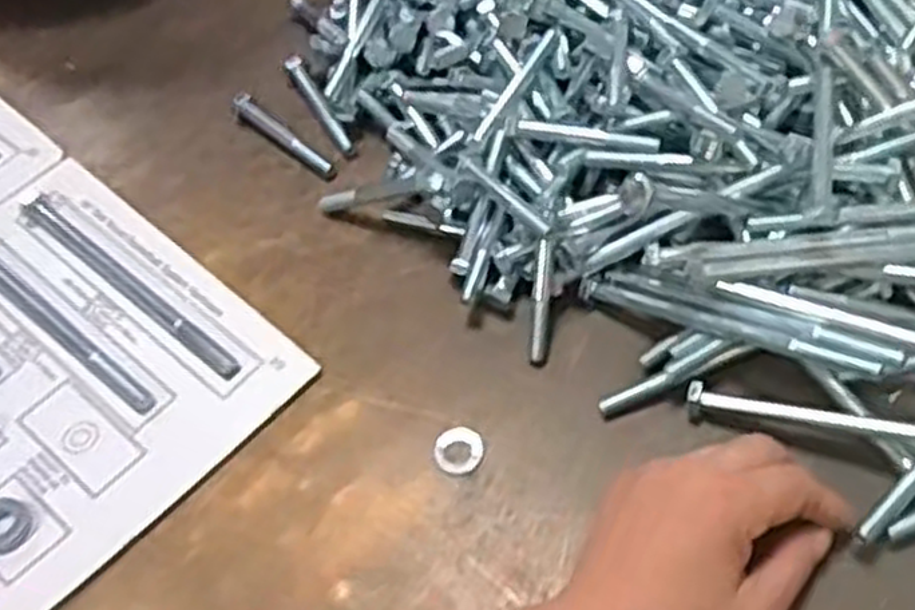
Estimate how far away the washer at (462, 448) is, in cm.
46.2
